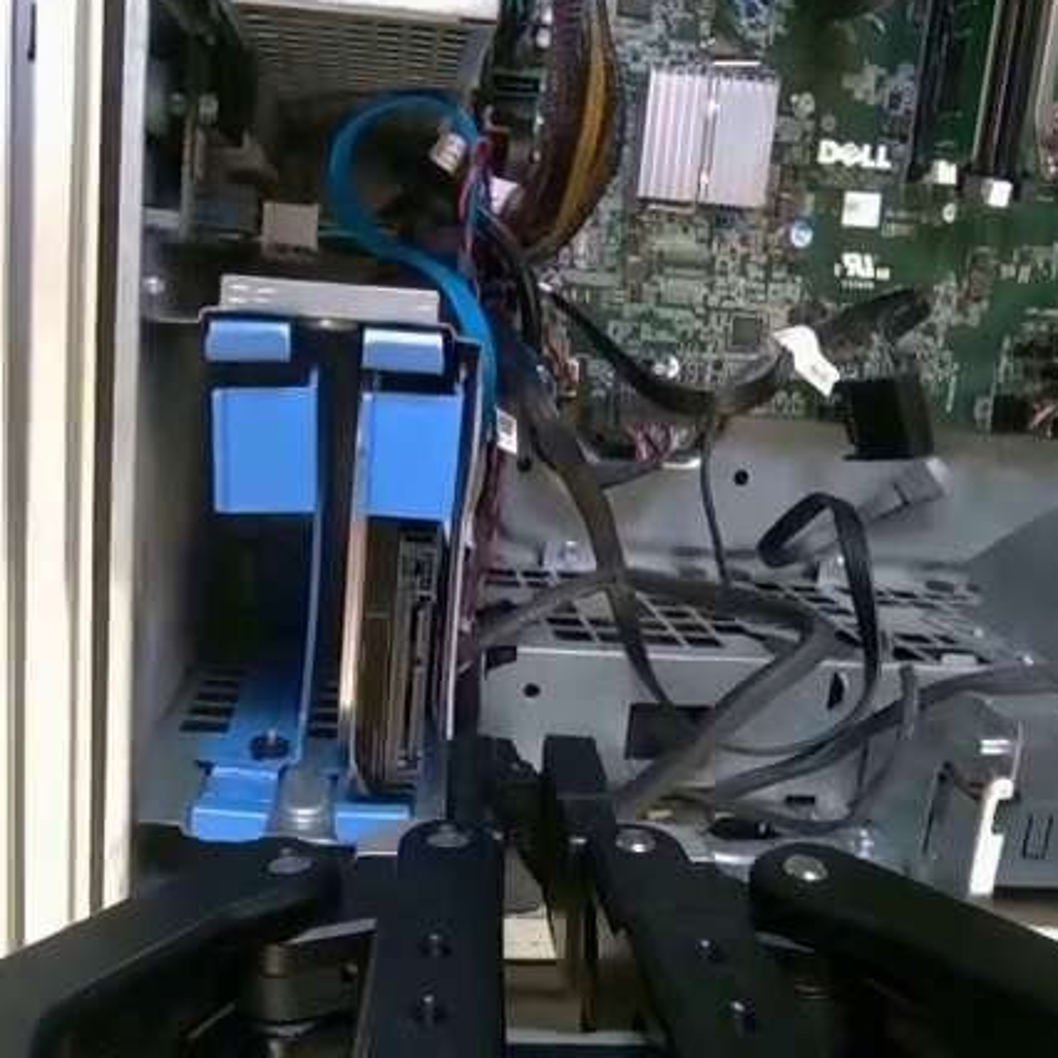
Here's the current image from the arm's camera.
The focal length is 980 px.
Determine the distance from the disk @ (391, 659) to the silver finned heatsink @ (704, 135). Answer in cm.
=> 20.8 cm
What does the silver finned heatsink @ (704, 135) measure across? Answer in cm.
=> 4.3 cm
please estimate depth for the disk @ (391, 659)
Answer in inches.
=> 8.6 in
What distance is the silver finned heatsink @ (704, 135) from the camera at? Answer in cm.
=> 32.1 cm
